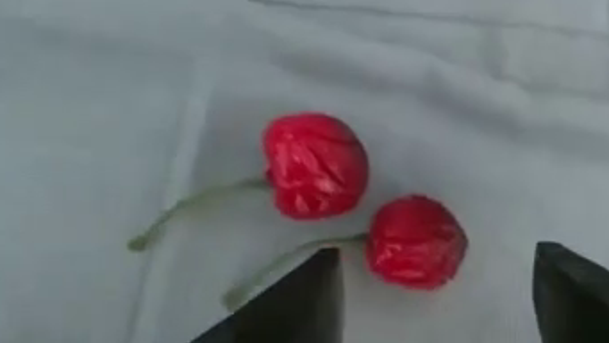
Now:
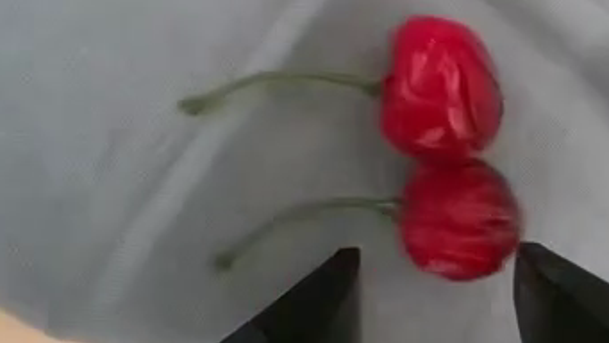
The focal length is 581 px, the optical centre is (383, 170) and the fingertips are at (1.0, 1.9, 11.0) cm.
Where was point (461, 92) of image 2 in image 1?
[321, 166]
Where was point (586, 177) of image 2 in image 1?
[465, 171]
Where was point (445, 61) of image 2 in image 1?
[298, 149]
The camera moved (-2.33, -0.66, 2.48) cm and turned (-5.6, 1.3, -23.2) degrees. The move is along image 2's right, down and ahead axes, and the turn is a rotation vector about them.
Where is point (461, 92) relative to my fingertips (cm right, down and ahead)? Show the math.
Match in image 1: (321, 166)
Lens distortion: small
With the camera's turn undone = (321, 166) rotated by (5.6, -1.3, 23.2) degrees = (326, 83)
Shift in x = 326 - 461 = -135 px
Pixels from centre = 326 - 383 = -57 px
Depth = (focal length * move right - pixels from centre * move ahead) / shift = (581 * (-2.33) - (-57) * 2.48) / (-135) = (-1353.73 - (-141.36)) / (-135) = -1212.37 / (-135) = 9.0 cm
Right of the camera = (x - centre x) * depth / focal length = (461 - 383) * 9.0 / 581 = 1.2 cm
Down from the camera = (y - centre y) * depth / focal length = (92 - 170) * 9.0 / 581 = -1.2 cm
Offset = (right, down, depth) - fingertips = (1.2, -1.2, 9.0) - (1.0, 1.9, 11.0) = (0.2, -3.1, -2.0) cm
Between the fingers? no
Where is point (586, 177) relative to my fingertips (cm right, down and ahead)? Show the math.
Match in image 1: (465, 171)
Lens distortion: small
With the camera's turn undone = (465, 171) rotated by (5.6, -1.3, 23.2) degrees = (456, 145)
Shift in x = 456 - 586 = -130 px
Pixels from centre = 456 - 383 = 73 px
Depth = (focal length * move right - pixels from centre * move ahead) / shift = (581 * (-2.33) - 73 * 2.48) / (-130) = (-1353.73 - 181.04) / (-130) = -1534.77 / (-130) = 11.8 cm
Right of the camera = (x - centre x) * depth / focal length = (586 - 383) * 11.8 / 581 = 4.1 cm
Down from the camera = (y - centre y) * depth / focal length = (177 - 170) * 11.8 / 581 = 0.1 cm
Offset = (right, down, depth) - fingertips = (4.1, 0.1, 11.8) - (1.0, 1.9, 11.0) = (3.1, -1.8, 0.8) cm
Between the fingers? maybe
